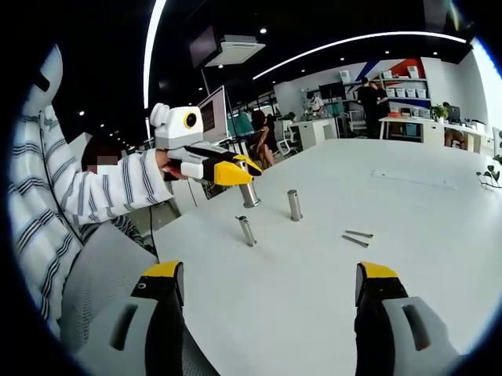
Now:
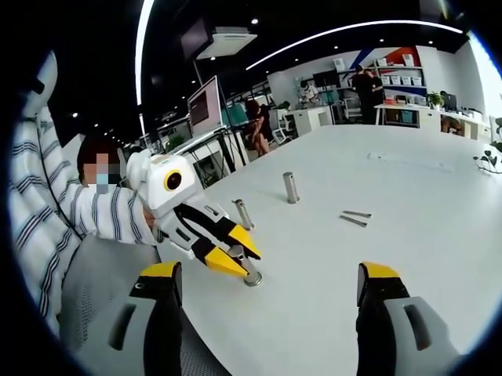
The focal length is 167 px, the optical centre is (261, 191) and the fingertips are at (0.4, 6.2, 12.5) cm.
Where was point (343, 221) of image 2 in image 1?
[345, 241]
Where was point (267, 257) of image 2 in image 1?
[270, 273]
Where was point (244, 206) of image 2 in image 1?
[247, 223]
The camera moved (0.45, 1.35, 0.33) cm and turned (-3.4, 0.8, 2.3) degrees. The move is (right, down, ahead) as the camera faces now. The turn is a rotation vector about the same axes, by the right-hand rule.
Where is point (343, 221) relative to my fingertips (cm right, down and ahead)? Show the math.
Match in image 1: (345, 241)
Lens distortion: too large to triangulate
Estimated depth: about 25.2 cm
Right of the camera: about 13.7 cm
Down from the camera: about 5.0 cm
Offset = (right, down, depth) - fingertips = (13.7, 5.0, 25.2) - (0.4, 6.2, 12.5) = (13.3, -1.2, 12.7) cm
Between the fingers? no
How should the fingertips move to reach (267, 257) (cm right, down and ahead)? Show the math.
Match in image 1: (270, 273)
Lens distortion: small
With the camera's turn undone = (270, 273) rotated by (3.4, -0.8, -2.3) degrees = (270, 261)
Parallax in y = 261 - 257 = 4 px, too small to triangulate
Estimated depth: about 23.8 cm
Right of the camera: about 1.0 cm
Down from the camera: about 9.9 cm
Offset = (right, down, depth) - fingertips = (1.0, 9.9, 23.8) - (0.4, 6.2, 12.5) = (0.6, 3.7, 11.3) cm
Between the fingers? no
